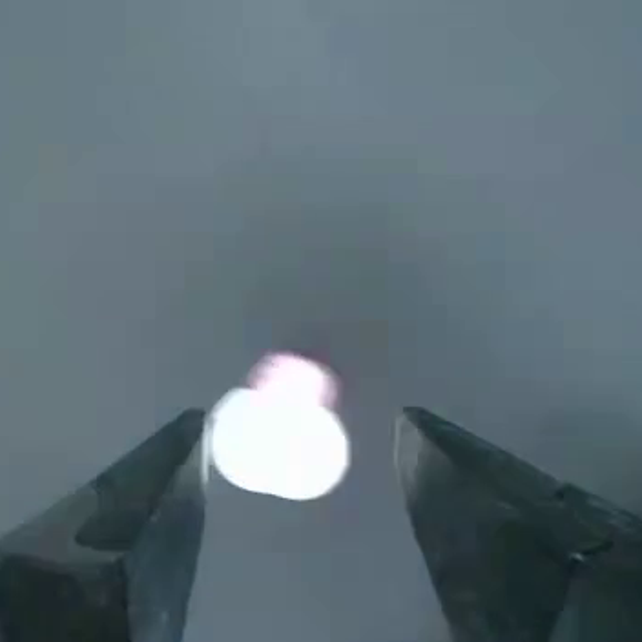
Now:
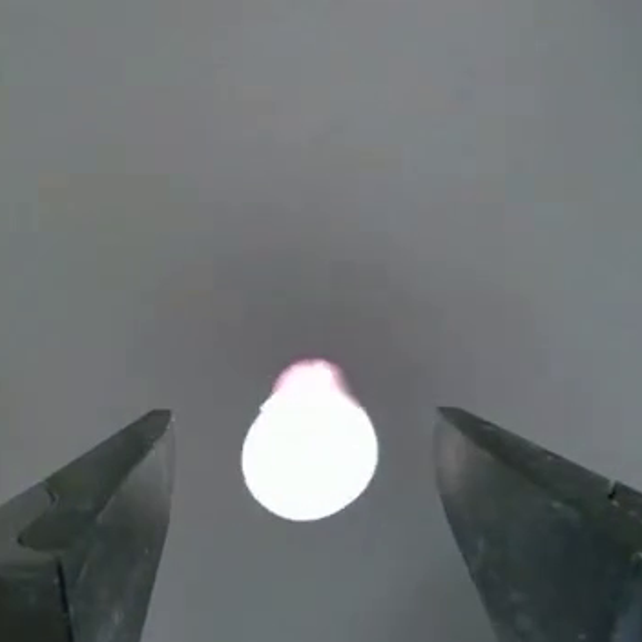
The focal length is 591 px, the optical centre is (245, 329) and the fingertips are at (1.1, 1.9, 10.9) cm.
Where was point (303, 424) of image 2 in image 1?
[277, 417]
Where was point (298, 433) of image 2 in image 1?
[276, 425]
